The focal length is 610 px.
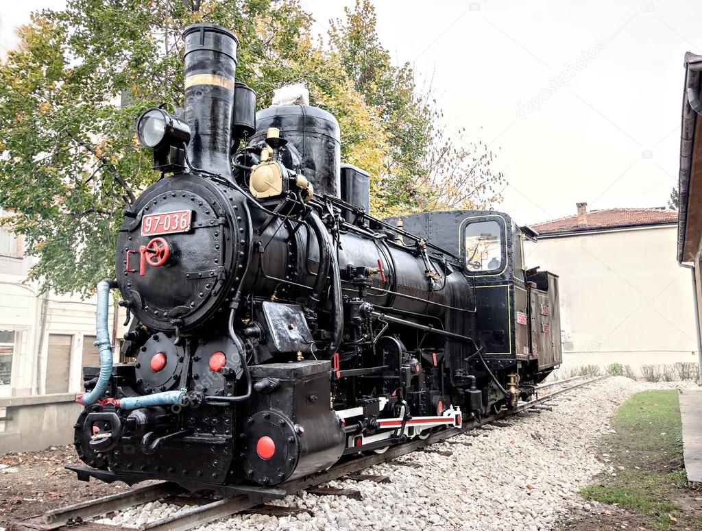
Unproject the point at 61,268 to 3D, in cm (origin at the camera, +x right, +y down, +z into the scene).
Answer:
(-477, 6, 999)

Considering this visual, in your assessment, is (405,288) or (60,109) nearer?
(405,288)

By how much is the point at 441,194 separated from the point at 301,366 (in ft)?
59.5

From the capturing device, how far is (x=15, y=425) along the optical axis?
7762 mm

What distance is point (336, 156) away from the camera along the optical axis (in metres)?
6.16

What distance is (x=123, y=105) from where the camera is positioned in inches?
452

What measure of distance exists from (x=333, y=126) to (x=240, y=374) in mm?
2961

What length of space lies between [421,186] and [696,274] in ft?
27.5

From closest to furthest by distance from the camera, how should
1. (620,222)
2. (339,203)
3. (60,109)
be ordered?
(339,203) < (60,109) < (620,222)

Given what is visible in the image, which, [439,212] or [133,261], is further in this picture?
[439,212]

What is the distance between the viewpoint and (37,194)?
8.98 metres

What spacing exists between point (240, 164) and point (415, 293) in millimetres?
2911

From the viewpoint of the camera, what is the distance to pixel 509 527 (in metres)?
4.45

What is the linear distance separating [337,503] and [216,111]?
10.6 feet

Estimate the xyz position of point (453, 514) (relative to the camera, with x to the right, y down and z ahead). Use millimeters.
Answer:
(783, 1908, 4641)

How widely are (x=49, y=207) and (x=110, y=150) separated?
1.35 m

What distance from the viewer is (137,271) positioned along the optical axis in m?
4.73

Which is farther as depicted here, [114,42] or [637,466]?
[114,42]

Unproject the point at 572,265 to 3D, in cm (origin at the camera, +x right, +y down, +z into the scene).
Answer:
(1102, 0, 3027)

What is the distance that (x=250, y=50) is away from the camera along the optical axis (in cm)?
1062

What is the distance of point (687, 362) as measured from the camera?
2709 centimetres

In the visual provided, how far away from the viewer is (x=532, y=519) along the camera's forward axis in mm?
4734

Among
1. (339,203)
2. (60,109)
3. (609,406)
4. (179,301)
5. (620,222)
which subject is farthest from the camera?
(620,222)
